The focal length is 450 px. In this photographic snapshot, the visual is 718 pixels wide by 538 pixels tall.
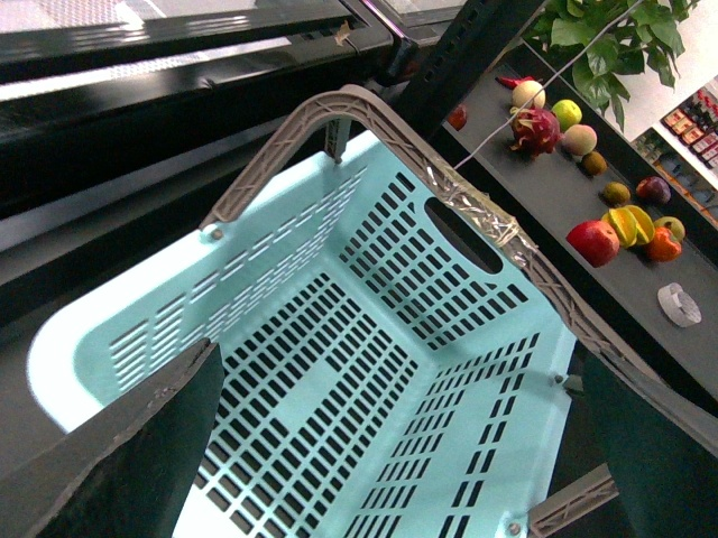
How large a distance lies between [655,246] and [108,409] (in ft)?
4.174

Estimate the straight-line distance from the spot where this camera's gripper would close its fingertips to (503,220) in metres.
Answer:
0.150

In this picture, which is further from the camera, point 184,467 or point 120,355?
point 120,355

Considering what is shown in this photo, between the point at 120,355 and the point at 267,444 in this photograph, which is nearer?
the point at 120,355

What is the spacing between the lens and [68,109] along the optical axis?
0.329 metres

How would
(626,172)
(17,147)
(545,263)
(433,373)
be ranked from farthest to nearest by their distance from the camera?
(626,172) → (433,373) → (17,147) → (545,263)

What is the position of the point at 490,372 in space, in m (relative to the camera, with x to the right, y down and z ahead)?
(0.139, 0.103, 0.469)

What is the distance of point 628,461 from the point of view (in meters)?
0.084

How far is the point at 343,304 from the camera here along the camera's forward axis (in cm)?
55.8

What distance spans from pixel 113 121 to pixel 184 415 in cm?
35.4

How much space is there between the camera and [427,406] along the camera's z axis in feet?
1.659

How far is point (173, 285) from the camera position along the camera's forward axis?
270mm

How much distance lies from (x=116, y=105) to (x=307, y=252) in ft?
0.792

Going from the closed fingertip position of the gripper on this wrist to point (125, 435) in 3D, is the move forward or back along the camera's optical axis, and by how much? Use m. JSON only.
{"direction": "back", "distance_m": 0.036}

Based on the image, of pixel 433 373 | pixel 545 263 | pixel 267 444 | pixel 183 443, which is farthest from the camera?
pixel 433 373

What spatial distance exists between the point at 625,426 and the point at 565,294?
0.525 ft

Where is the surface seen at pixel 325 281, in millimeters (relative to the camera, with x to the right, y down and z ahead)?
(-41, 9, 563)

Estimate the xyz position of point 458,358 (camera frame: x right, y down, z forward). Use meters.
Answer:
(0.121, 0.101, 0.543)

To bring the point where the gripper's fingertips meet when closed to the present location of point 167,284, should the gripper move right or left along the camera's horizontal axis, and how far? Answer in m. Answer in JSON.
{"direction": "left", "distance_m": 0.123}

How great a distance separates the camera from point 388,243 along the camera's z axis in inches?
21.04

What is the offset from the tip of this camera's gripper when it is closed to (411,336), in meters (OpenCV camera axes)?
(0.057, 0.061, 0.473)

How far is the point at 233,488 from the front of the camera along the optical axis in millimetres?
389

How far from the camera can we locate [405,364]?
0.557 m

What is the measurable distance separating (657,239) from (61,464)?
1.282 metres

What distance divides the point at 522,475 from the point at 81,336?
0.940 feet

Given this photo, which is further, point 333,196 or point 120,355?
point 333,196

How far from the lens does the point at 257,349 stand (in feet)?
1.542
